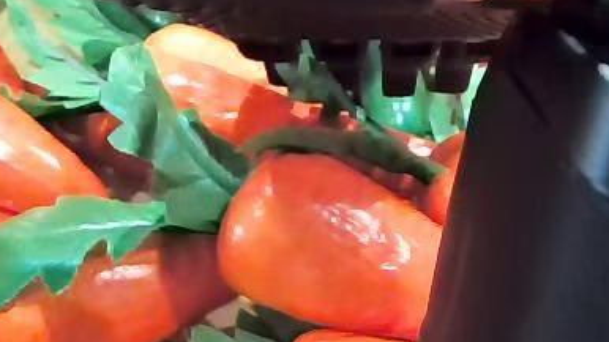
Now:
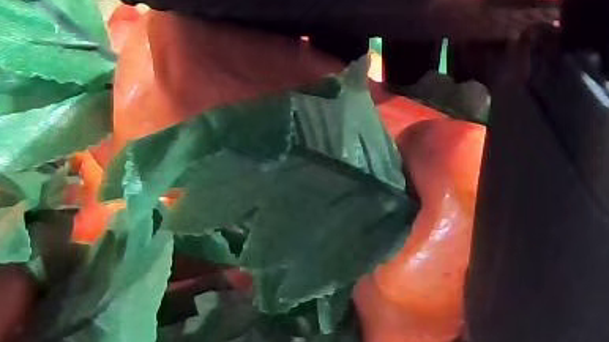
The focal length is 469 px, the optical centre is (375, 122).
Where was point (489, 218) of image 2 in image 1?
on the gripper
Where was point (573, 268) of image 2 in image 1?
on the gripper
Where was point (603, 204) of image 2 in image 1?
on the gripper
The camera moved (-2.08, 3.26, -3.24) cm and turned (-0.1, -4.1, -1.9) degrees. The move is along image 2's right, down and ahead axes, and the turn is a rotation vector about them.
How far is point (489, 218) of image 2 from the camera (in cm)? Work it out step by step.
Same point in image 1: it moves with the camera, so can't triangulate
Estimated depth ≈ 6.7 cm
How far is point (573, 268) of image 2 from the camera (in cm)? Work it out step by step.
Same point in image 1: it moves with the camera, so can't triangulate
Estimated depth ≈ 5.1 cm
